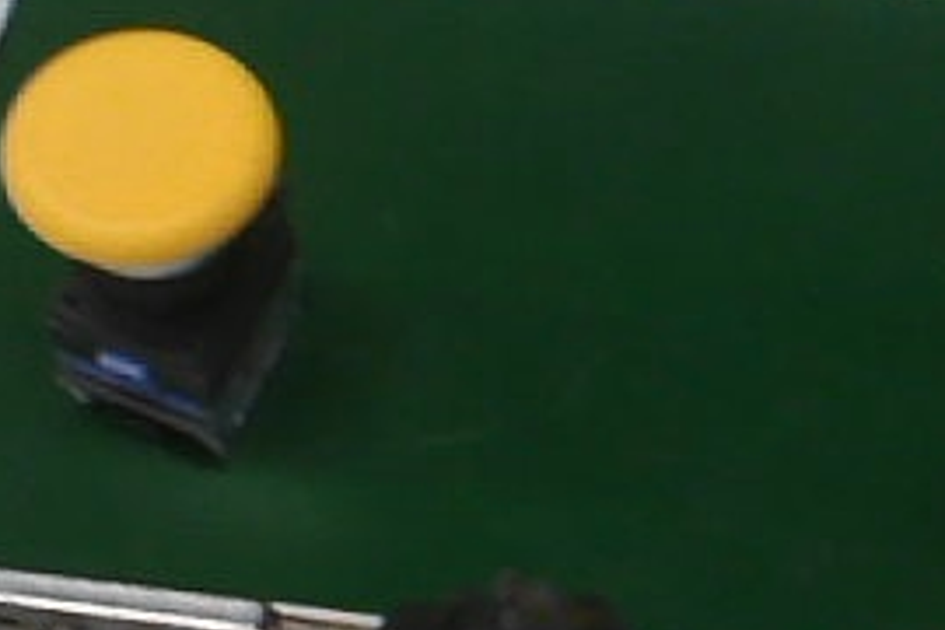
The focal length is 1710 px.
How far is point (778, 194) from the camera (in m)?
0.327
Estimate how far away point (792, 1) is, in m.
0.346
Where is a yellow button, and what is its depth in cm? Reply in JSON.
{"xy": [145, 134], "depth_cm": 25.2}
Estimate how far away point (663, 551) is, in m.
0.295
